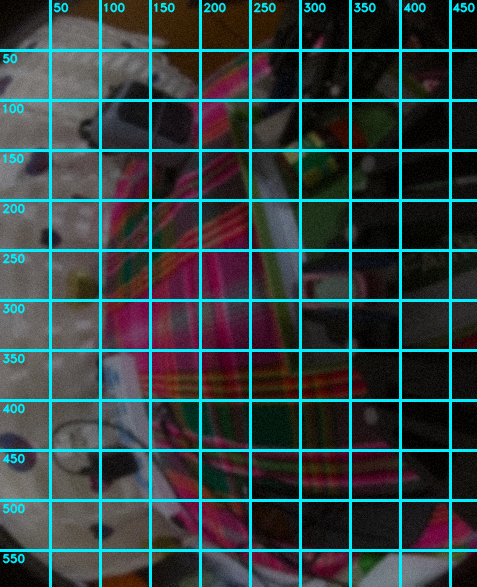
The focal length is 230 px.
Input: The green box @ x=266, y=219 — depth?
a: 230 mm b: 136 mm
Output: b
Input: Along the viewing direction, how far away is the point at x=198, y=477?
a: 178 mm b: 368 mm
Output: a
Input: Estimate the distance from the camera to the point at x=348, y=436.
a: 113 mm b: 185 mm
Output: a
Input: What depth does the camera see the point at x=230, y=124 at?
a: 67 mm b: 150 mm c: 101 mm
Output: b
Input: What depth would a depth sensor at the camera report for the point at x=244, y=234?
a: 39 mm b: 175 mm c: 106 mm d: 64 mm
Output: b
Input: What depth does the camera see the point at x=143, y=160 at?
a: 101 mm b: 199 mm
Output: b
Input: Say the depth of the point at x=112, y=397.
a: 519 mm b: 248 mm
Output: b
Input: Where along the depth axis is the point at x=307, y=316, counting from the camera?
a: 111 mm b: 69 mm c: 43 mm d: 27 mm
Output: a
